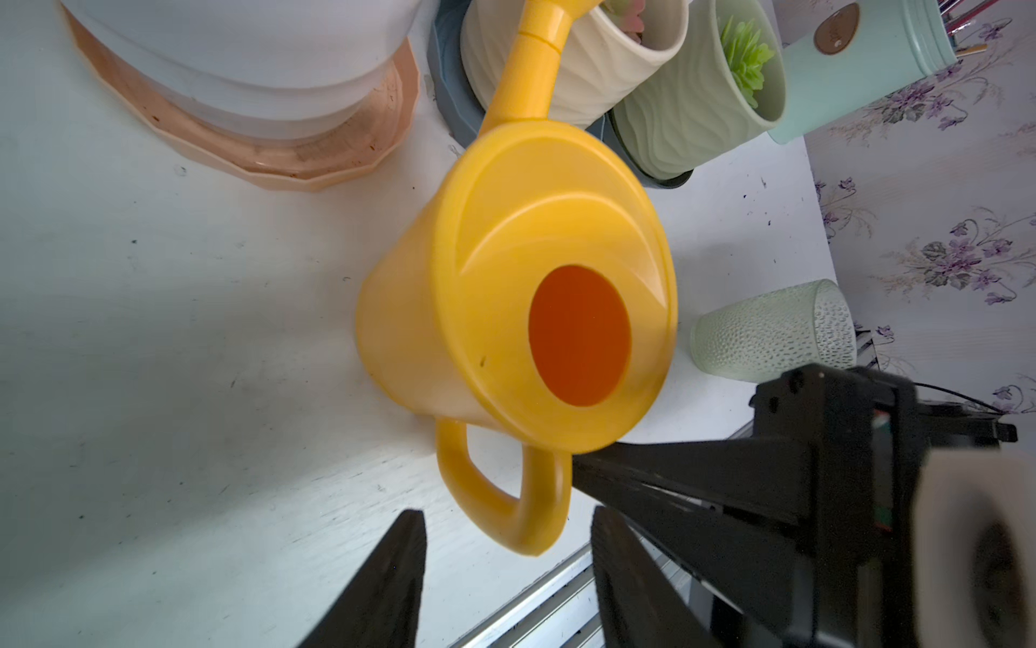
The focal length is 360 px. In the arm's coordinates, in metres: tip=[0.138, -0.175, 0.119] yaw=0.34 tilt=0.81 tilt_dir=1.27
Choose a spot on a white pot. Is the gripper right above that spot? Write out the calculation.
White pot: at (606, 63)
Going straight down, the gripper lands at: (397, 451)
Error right in the picture ≈ 0.071 m
Error up in the picture ≈ 0.179 m
Picture right, in the arm's axes = (cos(yaw), sin(yaw)) = (cos(0.34), sin(0.34)) = (0.943, 0.333)
Picture up, in the arm's axes = (-sin(yaw), cos(yaw)) = (-0.333, 0.943)
Move = error right × picture right + error up × picture up = 0.071 × (0.943, 0.333) + 0.179 × (-0.333, 0.943) = (0.007, 0.192) m
New position = tip + move = (0.138, -0.175) + (0.007, 0.192) = (0.145, 0.017) m
Length of the move = √(0.007² + 0.192²) = 0.192 m
Lined up (within 0.02 m)? 0.192 ≥ 0.02, so no
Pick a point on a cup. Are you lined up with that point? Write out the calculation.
Cup: at (785, 329)
Going straight down, the gripper lands at: (397, 451)
Error right in the picture ≈ 0.252 m
Error up in the picture ≈ 0.067 m
Picture right, in the arm's axes = (cos(yaw), sin(yaw)) = (cos(0.34), sin(0.34)) = (0.943, 0.333)
Picture up, in the arm's axes = (-sin(yaw), cos(yaw)) = (-0.333, 0.943)
Move = error right × picture right + error up × picture up = 0.252 × (0.943, 0.333) + 0.067 × (-0.333, 0.943) = (0.215, 0.147) m
New position = tip + move = (0.138, -0.175) + (0.215, 0.147) = (0.353, -0.028) m
Length of the move = √(0.215² + 0.147²) = 0.260 m
Lined up (within 0.02 m)? 0.260 ≥ 0.02, so no
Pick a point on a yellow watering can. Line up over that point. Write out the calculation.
Yellow watering can: at (516, 311)
Going straight down, the gripper lands at: (397, 451)
Error right in the picture ≈ -0.003 m
Error up in the picture ≈ 0.053 m
Picture right, in the arm's axes = (cos(yaw), sin(yaw)) = (cos(0.34), sin(0.34)) = (0.943, 0.333)
Picture up, in the arm's axes = (-sin(yaw), cos(yaw)) = (-0.333, 0.943)
Move = error right × picture right + error up × picture up = -0.003 × (0.943, 0.333) + 0.053 × (-0.333, 0.943) = (-0.020, 0.049) m
New position = tip + move = (0.138, -0.175) + (-0.020, 0.049) = (0.118, -0.126) m
Length of the move = √((-0.020)² + 0.049²) = 0.053 m
Lined up to begin with (within 0.02 m)? 0.053 ≥ 0.02, so no
